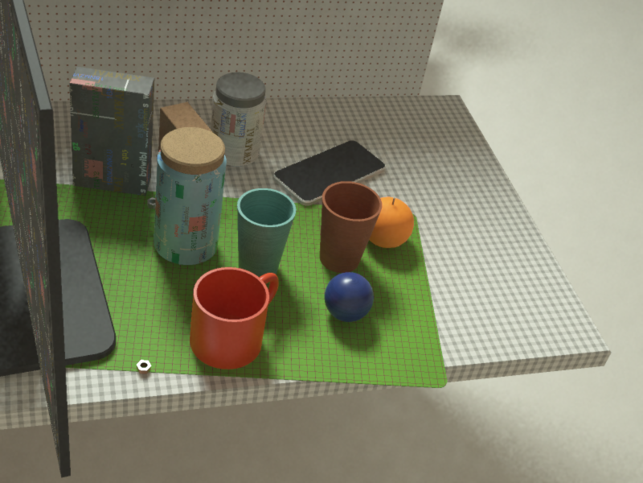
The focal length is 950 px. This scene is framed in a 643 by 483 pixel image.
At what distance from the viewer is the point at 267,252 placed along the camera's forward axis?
1090 millimetres

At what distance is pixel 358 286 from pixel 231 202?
0.24 metres

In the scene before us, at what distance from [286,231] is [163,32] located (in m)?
0.55

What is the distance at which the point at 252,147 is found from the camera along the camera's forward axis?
126.7cm

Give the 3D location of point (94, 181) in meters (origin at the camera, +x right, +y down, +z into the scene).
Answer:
(-0.286, -0.075, 1.199)

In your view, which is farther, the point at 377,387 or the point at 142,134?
the point at 142,134

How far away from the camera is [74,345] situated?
1005mm

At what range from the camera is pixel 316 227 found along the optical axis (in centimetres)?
121.7

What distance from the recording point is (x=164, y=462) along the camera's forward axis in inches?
71.68

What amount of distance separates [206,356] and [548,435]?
1.19 m

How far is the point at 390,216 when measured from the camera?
1167 millimetres

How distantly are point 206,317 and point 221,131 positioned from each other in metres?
0.34

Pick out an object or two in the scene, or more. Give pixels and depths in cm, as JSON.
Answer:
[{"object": "ball", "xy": [349, 297], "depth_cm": 106.5}, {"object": "jar", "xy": [239, 116], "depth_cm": 122.1}]

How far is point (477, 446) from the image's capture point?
77.17 inches

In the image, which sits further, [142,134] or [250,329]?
[142,134]

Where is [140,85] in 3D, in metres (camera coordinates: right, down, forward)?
(-0.213, -0.183, 1.119)

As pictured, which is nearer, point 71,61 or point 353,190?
point 353,190

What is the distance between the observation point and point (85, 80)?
111.1cm
